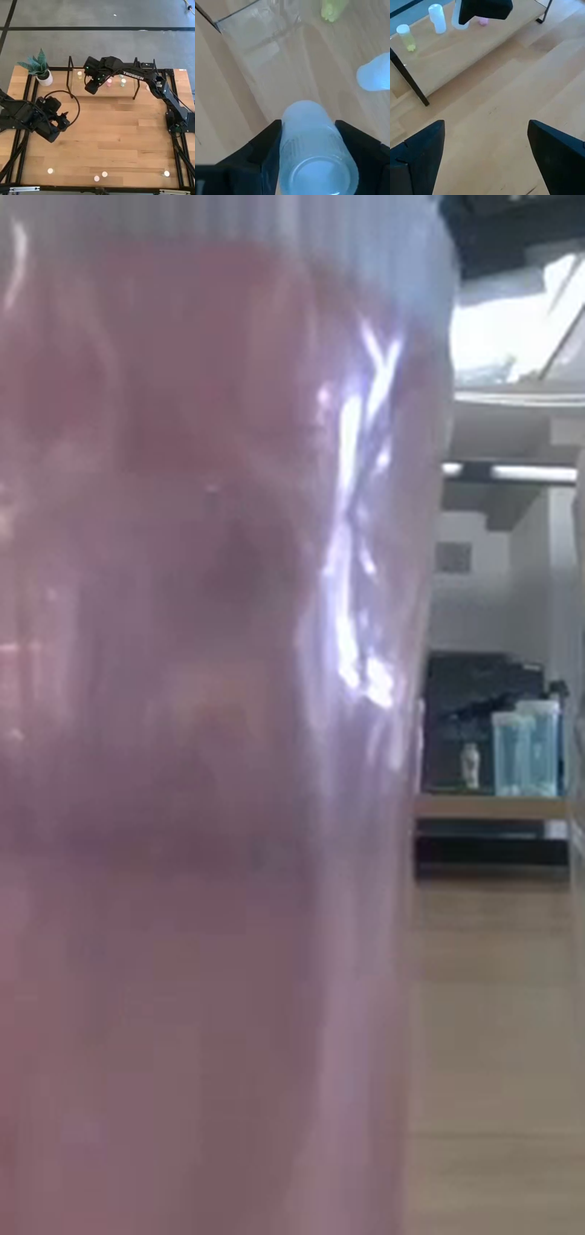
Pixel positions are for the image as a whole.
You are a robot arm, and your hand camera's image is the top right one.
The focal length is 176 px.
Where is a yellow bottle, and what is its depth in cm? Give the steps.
Location: (405, 37)
Opposite edges: (401, 24), (412, 52)
Span in the image = sqrt((412 - 401)^2 + (52 - 24)^2) = 30 px
Physical span ≈ 6.5 cm
Distance = focal length * physical span / span in the image = 176 * 6.5 / 30 = 38.1 cm
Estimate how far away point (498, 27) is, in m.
0.439
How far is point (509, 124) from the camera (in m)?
0.382
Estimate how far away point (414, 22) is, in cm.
45.2
